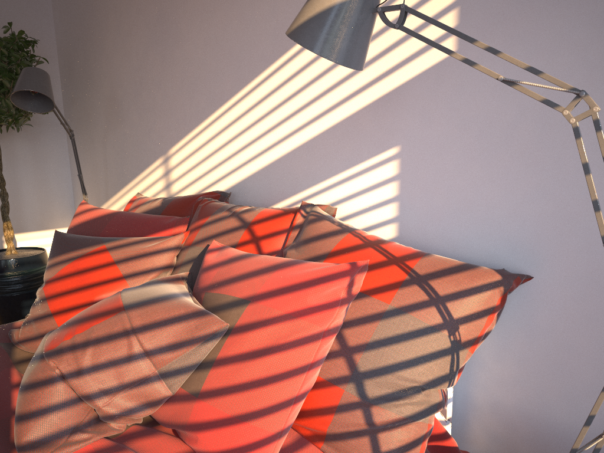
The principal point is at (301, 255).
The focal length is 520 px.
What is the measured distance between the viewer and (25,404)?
4.23ft

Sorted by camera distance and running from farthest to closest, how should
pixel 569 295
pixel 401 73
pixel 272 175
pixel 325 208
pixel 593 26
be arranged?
pixel 272 175 → pixel 325 208 → pixel 401 73 → pixel 569 295 → pixel 593 26

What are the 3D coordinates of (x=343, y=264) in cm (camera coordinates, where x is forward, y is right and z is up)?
(130, 10, -2)

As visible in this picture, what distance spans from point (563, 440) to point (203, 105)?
79.9 inches

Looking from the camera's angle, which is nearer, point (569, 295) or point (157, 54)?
point (569, 295)

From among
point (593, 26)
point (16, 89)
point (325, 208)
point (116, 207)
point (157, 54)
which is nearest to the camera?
point (593, 26)

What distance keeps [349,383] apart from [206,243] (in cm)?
87

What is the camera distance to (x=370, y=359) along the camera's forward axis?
1.35 metres

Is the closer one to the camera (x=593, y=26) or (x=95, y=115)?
(x=593, y=26)

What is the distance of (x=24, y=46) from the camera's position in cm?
329

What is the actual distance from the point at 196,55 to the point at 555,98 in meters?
1.73

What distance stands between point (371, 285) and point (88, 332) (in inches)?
30.5

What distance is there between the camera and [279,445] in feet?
4.11

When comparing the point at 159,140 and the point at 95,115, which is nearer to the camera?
the point at 159,140

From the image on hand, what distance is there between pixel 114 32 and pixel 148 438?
2.58 metres

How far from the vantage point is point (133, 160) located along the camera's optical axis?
3172 mm

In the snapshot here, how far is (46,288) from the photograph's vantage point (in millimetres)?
1964

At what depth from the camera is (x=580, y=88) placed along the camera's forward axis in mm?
1292

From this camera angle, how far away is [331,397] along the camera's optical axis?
4.45ft

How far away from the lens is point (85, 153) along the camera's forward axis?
370cm

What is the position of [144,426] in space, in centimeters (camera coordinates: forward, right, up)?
(141, -43, -46)

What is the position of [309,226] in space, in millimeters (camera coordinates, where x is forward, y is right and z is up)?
(1727, 24, 96)

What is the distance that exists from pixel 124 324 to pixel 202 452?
1.28 ft
